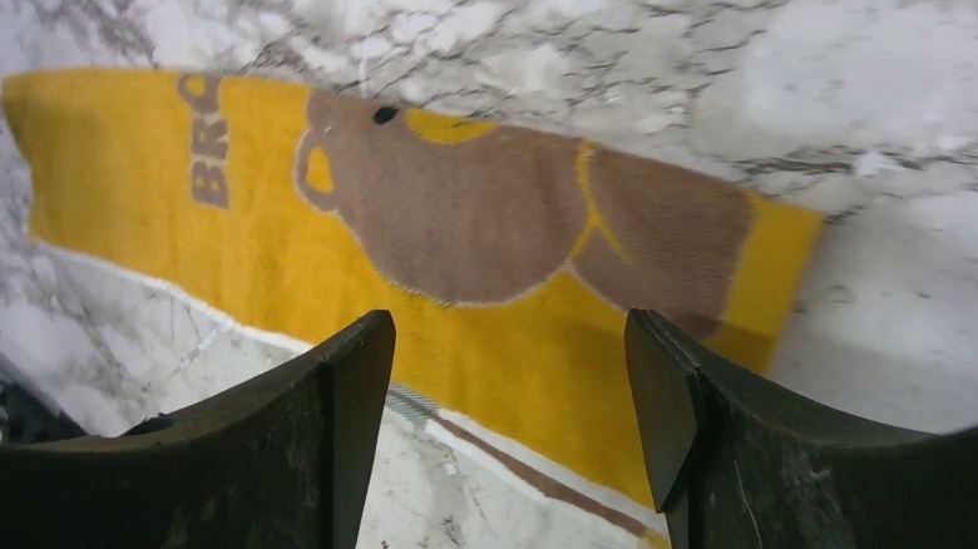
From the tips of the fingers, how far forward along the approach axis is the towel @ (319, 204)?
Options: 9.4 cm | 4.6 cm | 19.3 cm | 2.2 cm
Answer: 9.4 cm
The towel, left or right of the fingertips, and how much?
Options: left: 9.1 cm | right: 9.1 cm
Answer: left: 9.1 cm
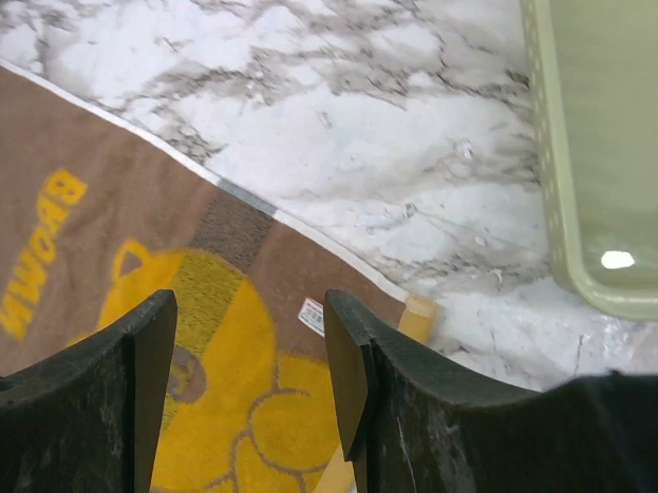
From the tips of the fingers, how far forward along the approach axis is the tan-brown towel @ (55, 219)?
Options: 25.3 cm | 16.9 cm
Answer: 16.9 cm
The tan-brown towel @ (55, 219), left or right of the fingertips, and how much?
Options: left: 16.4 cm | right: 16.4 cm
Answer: left: 16.4 cm
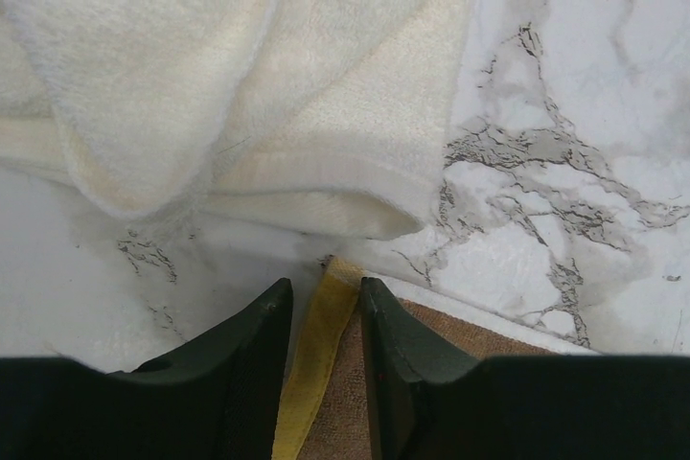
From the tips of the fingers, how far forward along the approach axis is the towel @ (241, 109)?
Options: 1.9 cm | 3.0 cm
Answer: 1.9 cm
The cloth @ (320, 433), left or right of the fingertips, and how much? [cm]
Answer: left: 0.3 cm
